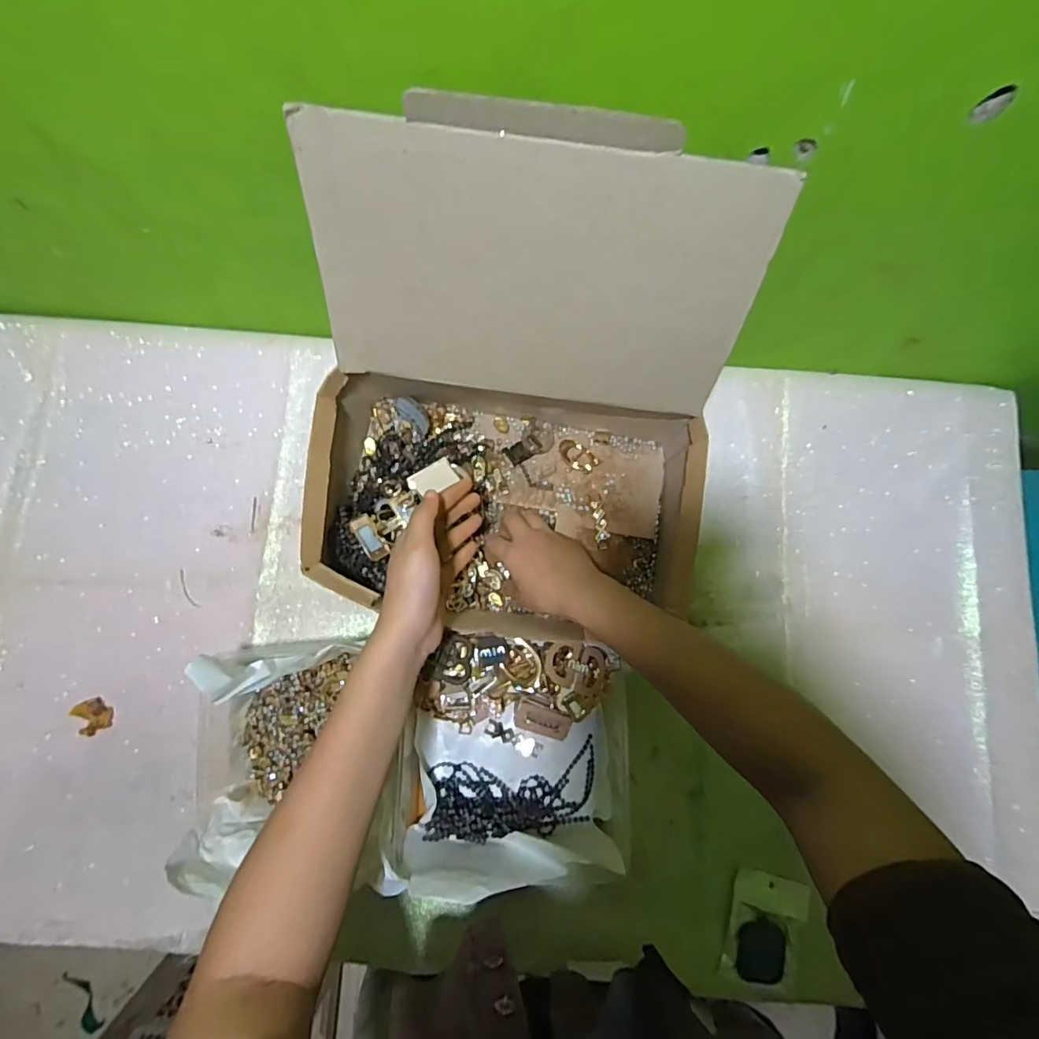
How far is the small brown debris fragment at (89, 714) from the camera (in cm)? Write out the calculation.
Endpoints: (78, 731), (114, 712)
Real size ≈ 4.0 cm
Size in the image = √((114 − 78)² + (731 − 712)²) = 41 px
Focal length ≈ 540 px
Depth = focal length × real size ÷ size in the image = 540 × 4.0 ÷ 41 = 52.7 cm
